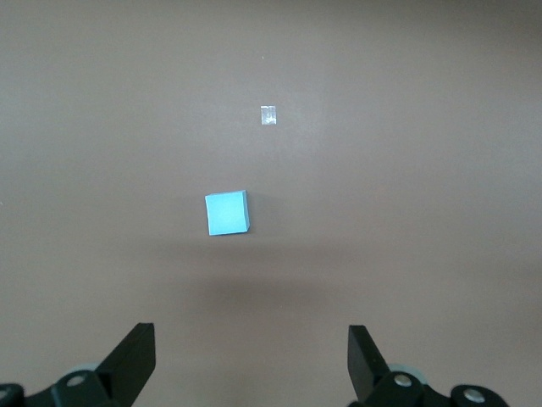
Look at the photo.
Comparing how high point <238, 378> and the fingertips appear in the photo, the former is lower.
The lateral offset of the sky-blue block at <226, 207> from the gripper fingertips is 6.3 cm to the left.
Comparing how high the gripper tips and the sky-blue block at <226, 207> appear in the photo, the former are lower.
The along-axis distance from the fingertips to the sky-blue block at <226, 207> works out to 34.7 cm.
